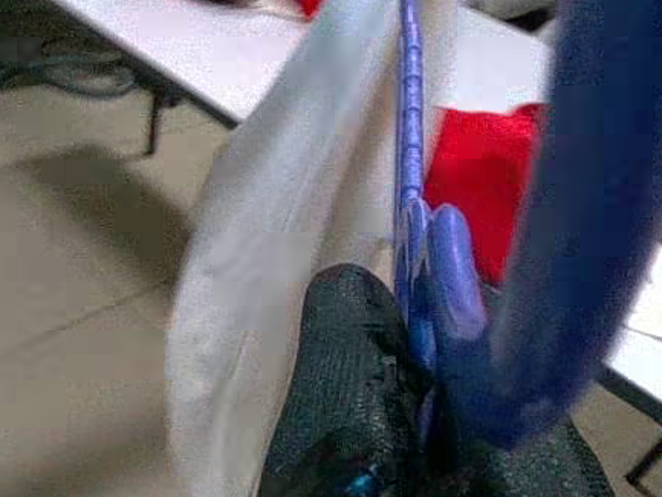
Q1. How far away does pixel (317, 321) sit from the point where this was shot (meters)?
A1. Roughly 0.078 meters

Q2. I want the one farther from the camera, pixel (621, 222) or pixel (213, 100).
A2. Pixel (213, 100)

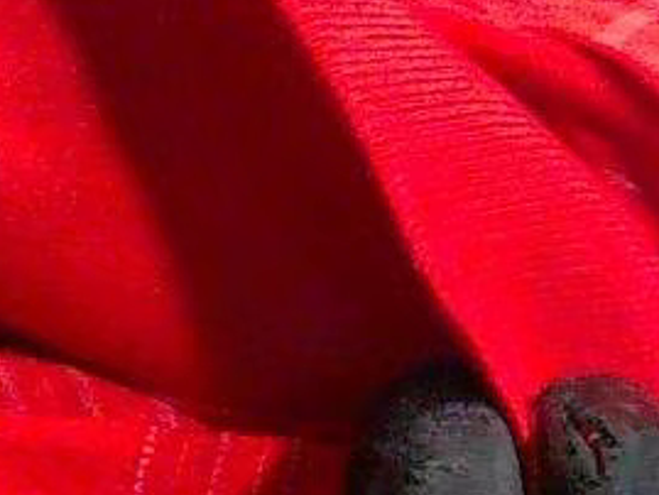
Q3. How far away does pixel (481, 371) sit from the point where this was shot (meters)?
A3. Roughly 0.090 meters

